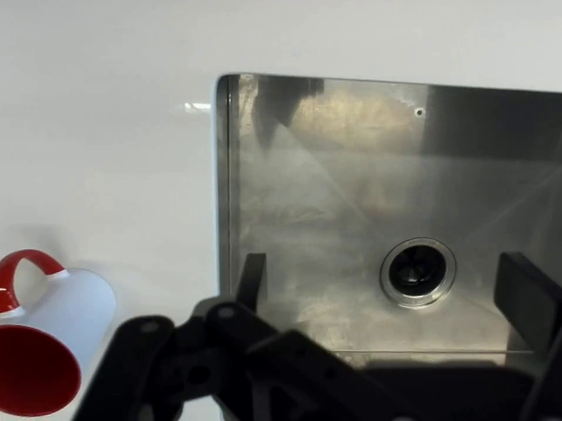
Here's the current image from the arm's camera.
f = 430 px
Q: Tell which is farther away: the surface at [176, 288] or the cup located at [72, 316].
A: The surface at [176, 288].
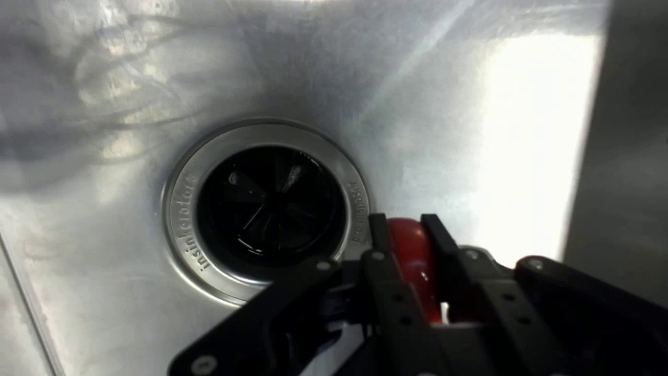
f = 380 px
Q: Tell which is farther away: the surface at [522, 294] or the surface at [115, 334].
A: The surface at [115, 334].
